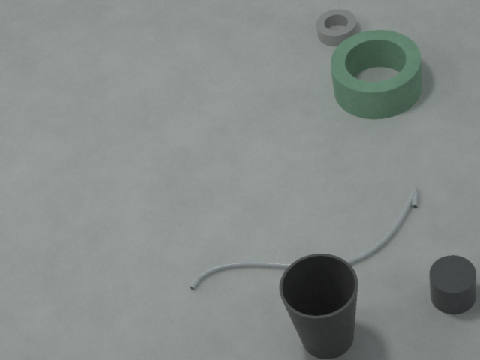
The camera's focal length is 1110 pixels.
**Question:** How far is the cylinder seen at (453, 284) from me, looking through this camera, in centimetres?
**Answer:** about 116.4 centimeters

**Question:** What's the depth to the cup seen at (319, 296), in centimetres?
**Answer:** about 118.7 centimeters

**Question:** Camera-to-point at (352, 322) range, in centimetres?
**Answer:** about 114.2 centimeters

